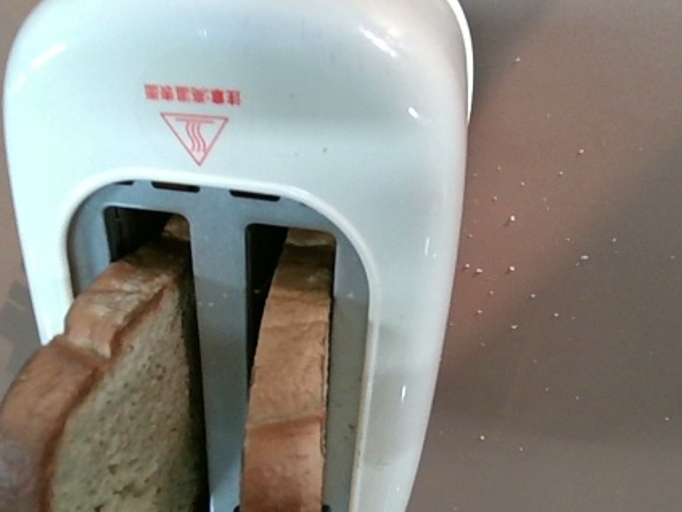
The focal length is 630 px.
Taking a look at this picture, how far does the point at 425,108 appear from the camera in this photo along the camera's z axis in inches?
5.90

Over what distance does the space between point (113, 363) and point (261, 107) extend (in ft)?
0.240

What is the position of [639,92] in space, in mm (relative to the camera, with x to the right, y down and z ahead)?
(134, -73, 289)

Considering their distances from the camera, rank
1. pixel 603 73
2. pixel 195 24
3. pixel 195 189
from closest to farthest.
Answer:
pixel 195 24 → pixel 195 189 → pixel 603 73

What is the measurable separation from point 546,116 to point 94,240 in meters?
0.215

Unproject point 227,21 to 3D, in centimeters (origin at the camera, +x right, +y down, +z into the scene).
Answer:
(-2.6, -5.3, 14.6)

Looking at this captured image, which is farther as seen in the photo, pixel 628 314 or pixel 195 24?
pixel 628 314

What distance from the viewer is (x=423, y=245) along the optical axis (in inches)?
6.43

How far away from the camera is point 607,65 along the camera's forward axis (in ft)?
0.938

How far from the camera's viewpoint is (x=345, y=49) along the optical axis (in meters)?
0.146

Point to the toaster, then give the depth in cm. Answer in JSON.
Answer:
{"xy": [237, 123], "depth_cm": 15.2}

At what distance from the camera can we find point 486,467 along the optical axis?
39.7 cm

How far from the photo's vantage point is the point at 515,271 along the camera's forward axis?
335 millimetres

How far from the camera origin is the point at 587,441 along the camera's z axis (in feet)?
1.233

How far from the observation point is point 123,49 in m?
0.150

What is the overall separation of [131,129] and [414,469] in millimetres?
140

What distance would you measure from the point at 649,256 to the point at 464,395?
0.129 metres
